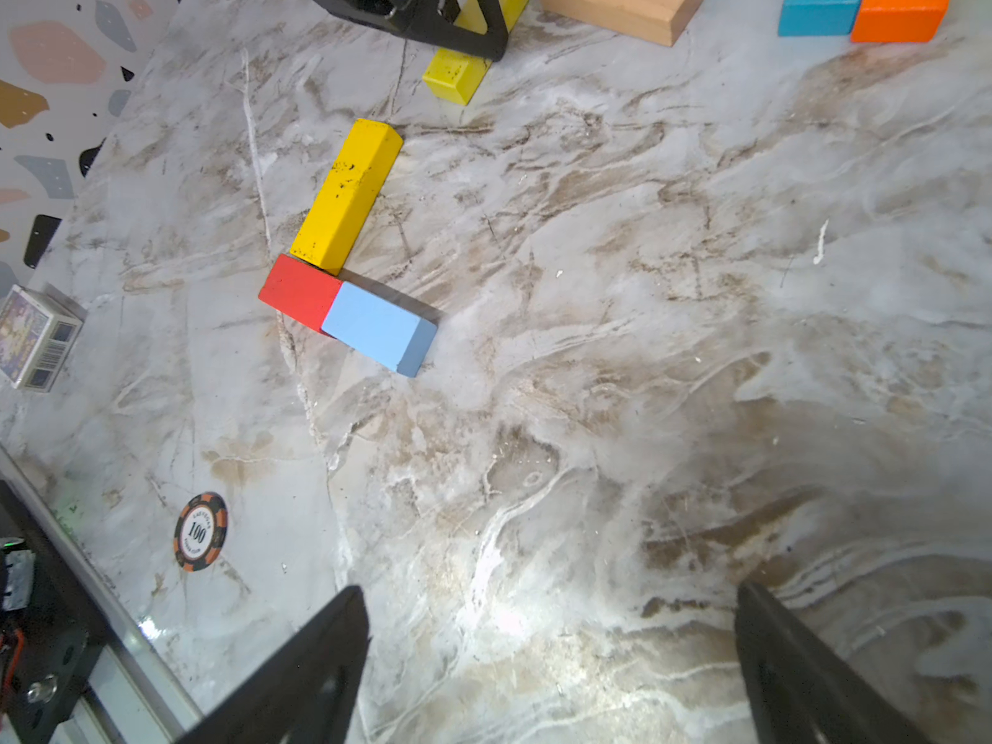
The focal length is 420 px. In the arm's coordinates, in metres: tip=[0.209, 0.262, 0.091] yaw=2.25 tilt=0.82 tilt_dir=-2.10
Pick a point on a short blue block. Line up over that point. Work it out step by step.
Short blue block: pixel (366, 321)
Where the gripper would land: (625, 565)
Error right in the picture: about -0.127 m
Error up in the picture: about 0.105 m
Picture right, in the arm's axes = (cos(yaw), sin(yaw)) = (cos(2.25), sin(2.25)) = (-0.628, 0.778)
Picture up, in the arm's axes = (-sin(yaw), cos(yaw)) = (-0.778, -0.628)
Move = error right * picture right + error up * picture up = -0.127 * (-0.628, 0.778) + 0.105 * (-0.778, -0.628) = (-0.002, -0.165) m
Target = tip + move = (0.209, 0.262) + (-0.002, -0.165) = (0.207, 0.097) m
Distance to move = sqrt((-0.002)^2 + (-0.165)^2) = 0.165 m
Already lined up (within 0.02 m)? 0.165 >= 0.02, so no
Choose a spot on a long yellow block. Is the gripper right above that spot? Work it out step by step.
Long yellow block: pixel (333, 223)
Where the gripper would land: (625, 565)
Error right in the picture: about -0.160 m
Error up in the picture: about 0.166 m
Picture right, in the arm's axes = (cos(yaw), sin(yaw)) = (cos(2.25), sin(2.25)) = (-0.628, 0.778)
Picture up, in the arm's axes = (-sin(yaw), cos(yaw)) = (-0.778, -0.628)
Move = error right * picture right + error up * picture up = -0.160 * (-0.628, 0.778) + 0.166 * (-0.778, -0.628) = (-0.029, -0.229) m
Target = tip + move = (0.209, 0.262) + (-0.029, -0.229) = (0.180, 0.033) m
Distance to move = sqrt((-0.029)^2 + (-0.229)^2) = 0.231 m
Lined up (within 0.02 m)? 0.231 >= 0.02, so no
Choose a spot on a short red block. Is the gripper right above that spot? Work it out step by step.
Short red block: pixel (299, 290)
Where the gripper would land: (625, 565)
Error right in the picture: about -0.177 m
Error up in the picture: about 0.129 m
Picture right, in the arm's axes = (cos(yaw), sin(yaw)) = (cos(2.25), sin(2.25)) = (-0.628, 0.778)
Picture up, in the arm's axes = (-sin(yaw), cos(yaw)) = (-0.778, -0.628)
Move = error right * picture right + error up * picture up = -0.177 * (-0.628, 0.778) + 0.129 * (-0.778, -0.628) = (0.011, -0.219) m
Target = tip + move = (0.209, 0.262) + (0.011, -0.219) = (0.220, 0.043) m
Distance to move = sqrt(0.011^2 + (-0.219)^2) = 0.219 m
Lined up (within 0.02 m)? 0.219 >= 0.02, so no
